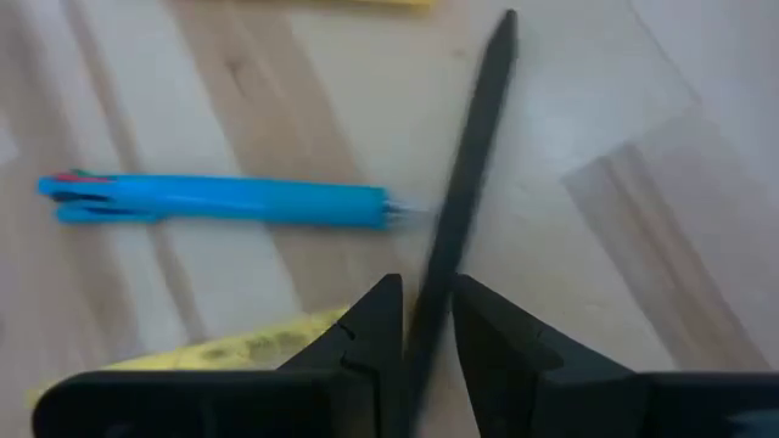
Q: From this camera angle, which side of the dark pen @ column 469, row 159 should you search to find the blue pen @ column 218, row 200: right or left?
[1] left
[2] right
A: [1]
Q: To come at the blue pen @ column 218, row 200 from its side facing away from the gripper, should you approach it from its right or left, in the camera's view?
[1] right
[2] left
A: [2]
